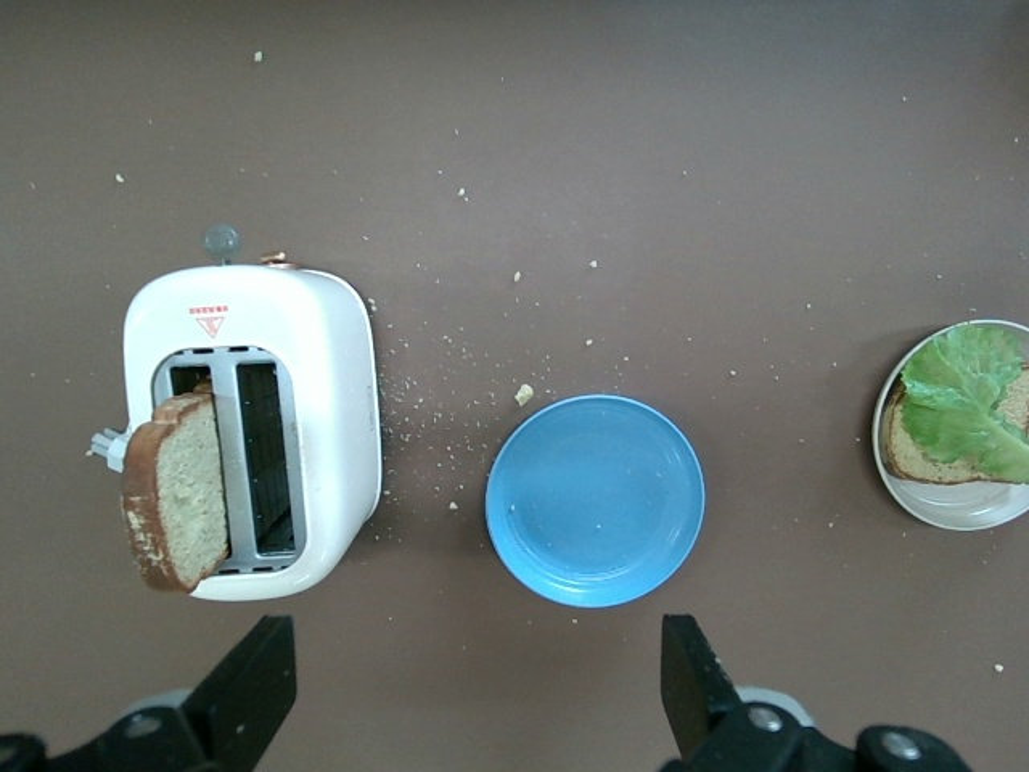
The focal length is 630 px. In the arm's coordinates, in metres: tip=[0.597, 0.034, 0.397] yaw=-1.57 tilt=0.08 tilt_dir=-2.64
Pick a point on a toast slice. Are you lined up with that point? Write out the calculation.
Toast slice: at (172, 489)
Where the gripper would land: (490, 390)
Gap right in the image ~ -0.174 m
Gap up in the image ~ -0.017 m
Image right, in the arm's axes = (cos(yaw), sin(yaw)) = (cos(-1.57), sin(-1.57)) = (0.001, -1.000)
Image up, in the arm's axes = (-sin(yaw), cos(yaw)) = (1.000, 0.001)
Move = gap right * image right + gap up * image up = -0.174 * (0.001, -1.000) + (-0.017) * (1.000, 0.001) = (-0.017, 0.174) m
Goal = tip + move = (0.597, 0.034) + (-0.017, 0.174) = (0.580, 0.208) m
Length of the move = sqrt((-0.017)**2 + 0.174**2) = 0.175 m
Lined up (within 0.02 m)? 0.175 >= 0.02, so no
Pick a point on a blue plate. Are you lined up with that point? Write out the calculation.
Blue plate: at (595, 491)
Where the gripper would land: (490, 390)
Gap right in the image ~ 0.095 m
Gap up in the image ~ -0.096 m
Image right, in the arm's axes = (cos(yaw), sin(yaw)) = (cos(-1.57), sin(-1.57)) = (0.001, -1.000)
Image up, in the arm's axes = (-sin(yaw), cos(yaw)) = (1.000, 0.001)
Move = gap right * image right + gap up * image up = 0.095 * (0.001, -1.000) + (-0.096) * (1.000, 0.001) = (-0.096, -0.095) m
Goal = tip + move = (0.597, 0.034) + (-0.096, -0.095) = (0.501, -0.061) m
Length of the move = sqrt((-0.096)**2 + (-0.095)**2) = 0.135 m
Lined up (within 0.02 m)? 0.135 >= 0.02, so no
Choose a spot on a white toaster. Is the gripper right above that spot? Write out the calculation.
White toaster: at (277, 333)
Where the gripper would land: (490, 390)
Gap right in the image ~ -0.130 m
Gap up in the image ~ 0.064 m
Image right, in the arm's axes = (cos(yaw), sin(yaw)) = (cos(-1.57), sin(-1.57)) = (0.001, -1.000)
Image up, in the arm's axes = (-sin(yaw), cos(yaw)) = (1.000, 0.001)
Move = gap right * image right + gap up * image up = -0.130 * (0.001, -1.000) + 0.064 * (1.000, 0.001) = (0.064, 0.130) m
Goal = tip + move = (0.597, 0.034) + (0.064, 0.130) = (0.661, 0.164) m
Length of the move = sqrt(0.064**2 + 0.130**2) = 0.145 m
Lined up (within 0.02 m)? 0.145 >= 0.02, so no
